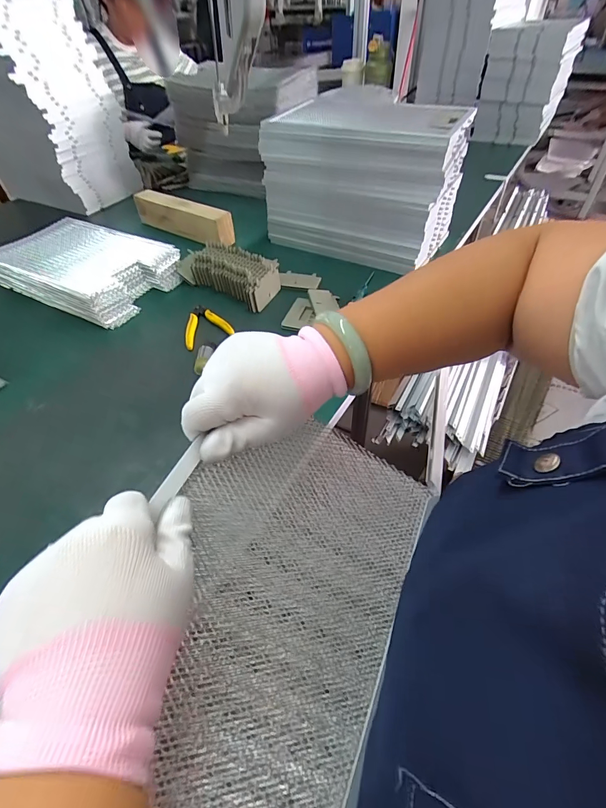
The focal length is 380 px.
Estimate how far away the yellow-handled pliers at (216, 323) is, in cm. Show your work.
Edge pixels: (185, 346), (233, 326)
Actual span across the view: about 8.8 cm
Span in pixels = sqrt((233 - 185)^2 + (346 - 326)^2) = 52 px
Distance = focal length * actual span / span in pixels = 380 * 8.8 / 52 = 64.3 cm
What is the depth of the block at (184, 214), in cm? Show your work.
Edge pixels: (135, 204), (234, 233)
Actual span across the view: about 23.9 cm
Span in pixels = sqrt((234 - 135)^2 + (233 - 204)^2) = 103 px
Distance = focal length * actual span / span in pixels = 380 * 23.9 / 103 = 88.2 cm
